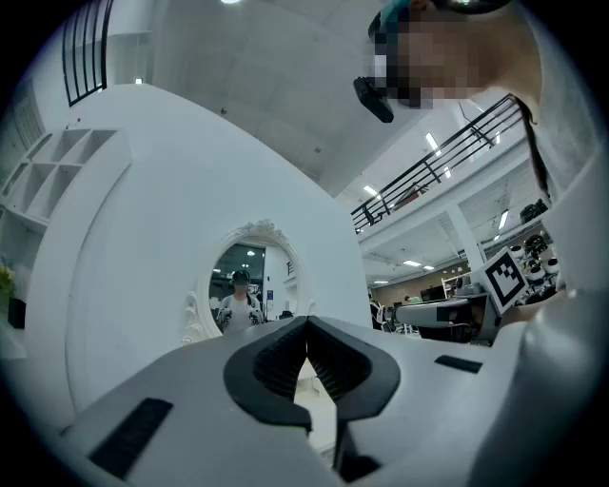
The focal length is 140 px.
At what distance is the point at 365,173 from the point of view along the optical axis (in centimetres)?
440.9

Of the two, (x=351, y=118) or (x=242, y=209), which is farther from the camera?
(x=351, y=118)

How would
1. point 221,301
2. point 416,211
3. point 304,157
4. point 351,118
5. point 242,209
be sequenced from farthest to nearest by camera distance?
point 304,157
point 351,118
point 416,211
point 242,209
point 221,301

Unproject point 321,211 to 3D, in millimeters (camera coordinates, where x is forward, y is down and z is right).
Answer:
(1204, -289, 141)

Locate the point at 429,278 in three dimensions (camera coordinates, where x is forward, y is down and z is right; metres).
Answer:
(5.742, 1.646, 6.234)

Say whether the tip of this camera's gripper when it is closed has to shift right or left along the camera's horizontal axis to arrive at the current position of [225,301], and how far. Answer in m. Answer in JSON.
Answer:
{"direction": "left", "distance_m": 0.373}

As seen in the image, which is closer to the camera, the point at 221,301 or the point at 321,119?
the point at 221,301

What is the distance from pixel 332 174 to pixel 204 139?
4.55 meters

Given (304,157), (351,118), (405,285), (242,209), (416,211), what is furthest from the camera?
(405,285)

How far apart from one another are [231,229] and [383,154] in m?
5.03

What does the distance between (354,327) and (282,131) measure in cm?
481.2

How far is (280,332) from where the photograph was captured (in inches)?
3.28

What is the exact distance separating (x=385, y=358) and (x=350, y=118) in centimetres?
481.2

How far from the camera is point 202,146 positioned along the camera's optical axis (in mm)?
809

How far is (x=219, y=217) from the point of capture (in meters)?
0.69

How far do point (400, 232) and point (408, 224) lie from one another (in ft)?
0.83

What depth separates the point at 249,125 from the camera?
126.73 inches

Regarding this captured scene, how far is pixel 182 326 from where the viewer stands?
0.42m

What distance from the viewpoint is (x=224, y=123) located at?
104.3 cm

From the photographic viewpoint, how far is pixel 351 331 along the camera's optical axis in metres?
0.08

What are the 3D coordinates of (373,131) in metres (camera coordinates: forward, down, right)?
(3.262, -3.284, 1.981)

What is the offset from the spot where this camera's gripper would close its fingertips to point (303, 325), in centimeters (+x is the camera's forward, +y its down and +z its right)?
(-1.2, 0.6, -0.9)

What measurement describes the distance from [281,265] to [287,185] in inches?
26.80

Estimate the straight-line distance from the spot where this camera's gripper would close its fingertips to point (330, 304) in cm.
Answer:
81.5

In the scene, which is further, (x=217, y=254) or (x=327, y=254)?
(x=327, y=254)

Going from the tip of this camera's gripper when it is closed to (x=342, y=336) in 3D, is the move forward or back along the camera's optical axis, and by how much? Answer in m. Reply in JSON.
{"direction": "back", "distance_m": 0.034}

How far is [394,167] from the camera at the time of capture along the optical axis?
407.6 cm
